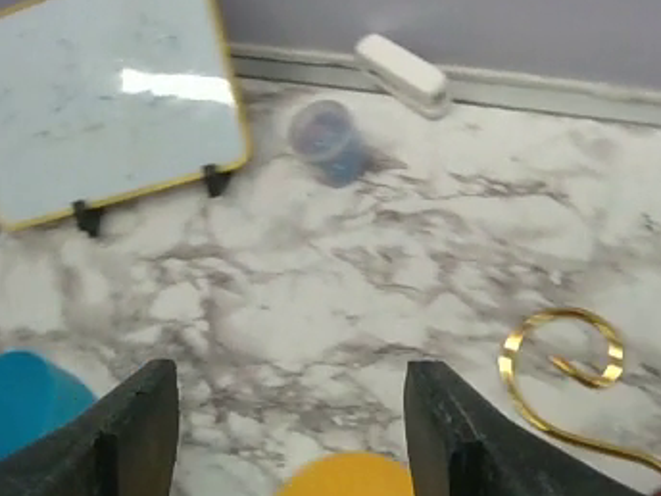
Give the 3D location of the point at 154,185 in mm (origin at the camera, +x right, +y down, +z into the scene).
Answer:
(-172, -61, 742)

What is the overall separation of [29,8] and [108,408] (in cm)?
73.5

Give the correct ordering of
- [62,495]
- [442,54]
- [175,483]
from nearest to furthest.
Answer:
[62,495]
[175,483]
[442,54]

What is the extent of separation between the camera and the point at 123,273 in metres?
0.745

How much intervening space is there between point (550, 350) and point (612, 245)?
97 millimetres

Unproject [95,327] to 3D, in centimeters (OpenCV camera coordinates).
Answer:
(-22.8, 7.8, 72.9)

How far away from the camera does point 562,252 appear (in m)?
0.599

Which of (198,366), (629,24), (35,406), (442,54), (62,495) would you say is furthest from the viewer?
(442,54)

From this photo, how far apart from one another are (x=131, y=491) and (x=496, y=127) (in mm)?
605

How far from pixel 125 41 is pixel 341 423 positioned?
0.416m

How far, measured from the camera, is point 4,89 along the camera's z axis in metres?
0.768

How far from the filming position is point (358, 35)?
0.738 meters

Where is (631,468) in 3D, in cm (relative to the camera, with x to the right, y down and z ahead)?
(20.7, 15.2, 51.4)

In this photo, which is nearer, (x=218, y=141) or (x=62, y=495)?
(x=62, y=495)

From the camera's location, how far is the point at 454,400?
0.117 metres

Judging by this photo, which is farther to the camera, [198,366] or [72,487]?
[198,366]

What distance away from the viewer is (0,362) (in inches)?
21.51

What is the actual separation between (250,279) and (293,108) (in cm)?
18.5

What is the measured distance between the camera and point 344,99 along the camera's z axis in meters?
0.743

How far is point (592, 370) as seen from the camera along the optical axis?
1.810ft

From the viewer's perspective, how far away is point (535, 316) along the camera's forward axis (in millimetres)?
582

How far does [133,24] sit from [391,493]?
575mm

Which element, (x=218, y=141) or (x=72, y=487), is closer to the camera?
(x=72, y=487)
